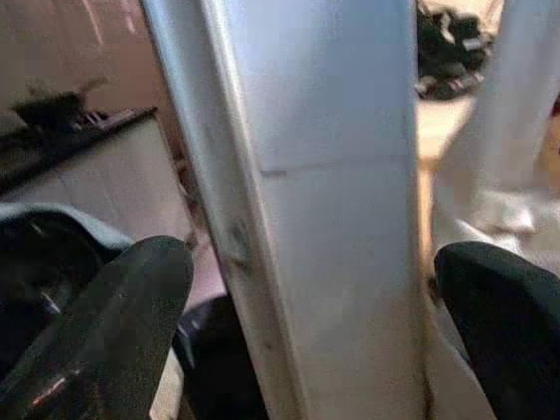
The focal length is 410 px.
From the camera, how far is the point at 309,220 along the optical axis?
0.35m

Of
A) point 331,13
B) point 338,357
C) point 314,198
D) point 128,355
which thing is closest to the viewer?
point 128,355

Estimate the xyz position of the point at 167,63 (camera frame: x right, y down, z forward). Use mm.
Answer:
(-79, -103, 286)

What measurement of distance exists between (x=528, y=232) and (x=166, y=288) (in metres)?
0.26

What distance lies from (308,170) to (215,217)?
0.292 ft

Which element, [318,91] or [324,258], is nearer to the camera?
[318,91]

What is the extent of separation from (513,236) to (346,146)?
0.439 feet

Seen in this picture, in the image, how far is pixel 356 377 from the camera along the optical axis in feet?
1.40

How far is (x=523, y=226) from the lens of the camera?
0.27 m

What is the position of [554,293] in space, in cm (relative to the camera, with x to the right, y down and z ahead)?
(4.7, 1.4, 6.8)

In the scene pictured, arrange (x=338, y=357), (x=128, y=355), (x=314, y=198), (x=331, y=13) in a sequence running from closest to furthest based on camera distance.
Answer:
(x=128, y=355) < (x=331, y=13) < (x=314, y=198) < (x=338, y=357)

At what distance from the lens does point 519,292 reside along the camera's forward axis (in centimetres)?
7.0

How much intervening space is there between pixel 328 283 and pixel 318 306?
0.03 m

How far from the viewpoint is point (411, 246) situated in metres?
0.35

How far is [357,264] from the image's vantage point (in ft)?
1.20

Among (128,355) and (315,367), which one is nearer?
(128,355)

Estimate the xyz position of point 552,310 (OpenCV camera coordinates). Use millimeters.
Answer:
(44, 16, 64)

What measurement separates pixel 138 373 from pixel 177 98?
0.26 meters

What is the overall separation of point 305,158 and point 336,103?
49 millimetres

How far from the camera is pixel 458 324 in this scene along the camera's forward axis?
0.300 feet

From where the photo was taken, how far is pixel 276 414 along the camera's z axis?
0.46 meters

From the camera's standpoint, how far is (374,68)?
0.948 ft
